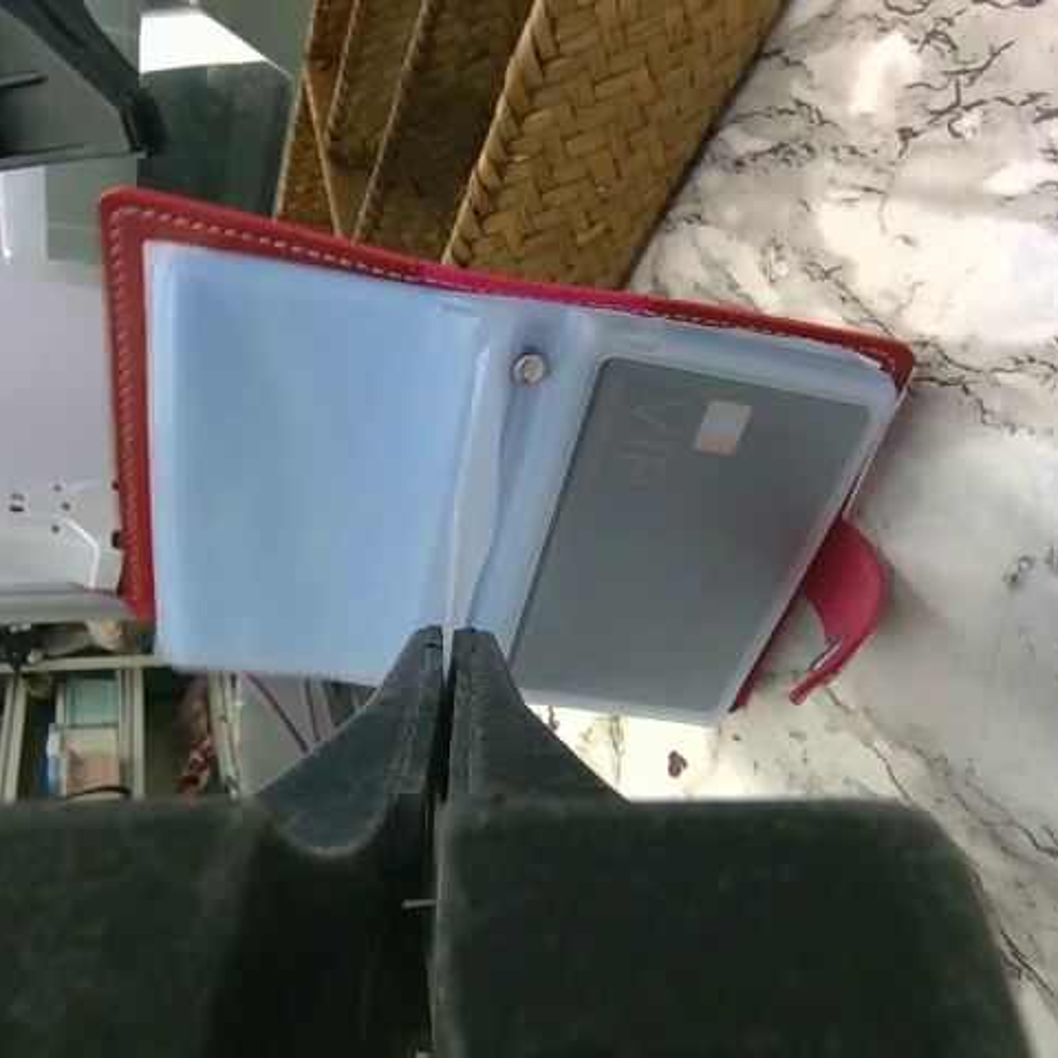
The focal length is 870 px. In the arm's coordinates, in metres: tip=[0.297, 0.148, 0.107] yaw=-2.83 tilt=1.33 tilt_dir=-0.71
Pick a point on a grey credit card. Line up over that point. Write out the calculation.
Grey credit card: at (697, 494)
Where the gripper would land: (844, 638)
Offset right in the picture ≈ 0.006 m, ignoring height (the point only appears left of the landing spot because of the viewpoint)
Offset up in the picture ≈ 0.029 m
Picture right, in the arm's axes = (cos(yaw), sin(yaw)) = (cos(-2.83), sin(-2.83)) = (-0.952, -0.307)
Picture up, in the arm's axes = (-sin(yaw), cos(yaw)) = (0.307, -0.952)
Move = offset right · picture right + offset up · picture up = 0.006 · (-0.952, -0.307) + 0.029 · (0.307, -0.952) = (0.003, -0.029) m
Goal = tip + move = (0.297, 0.148) + (0.003, -0.029) = (0.300, 0.119) m
Distance to move = √(0.003² + (-0.029)²) = 0.029 m
Lined up before the move (within 0.02 m)? 0.029 ≥ 0.02, so no
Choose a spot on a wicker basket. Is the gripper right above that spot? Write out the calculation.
Wicker basket: at (525, 144)
Where the gripper would land: (844, 638)
Offset right in the picture ≈ -0.050 m
Offset up in the picture ≈ 0.129 m
Picture right, in the arm's axes = (cos(yaw), sin(yaw)) = (cos(-2.83), sin(-2.83)) = (-0.952, -0.307)
Picture up, in the arm's axes = (-sin(yaw), cos(yaw)) = (0.307, -0.952)
Move = offset right · picture right + offset up · picture up = -0.050 · (-0.952, -0.307) + 0.129 · (0.307, -0.952) = (0.087, -0.107) m
Goal = tip + move = (0.297, 0.148) + (0.087, -0.107) = (0.384, 0.041) m
Distance to move = √(0.087² + (-0.107)²) = 0.138 m
Lined up (within 0.02 m)? 0.138 ≥ 0.02, so no
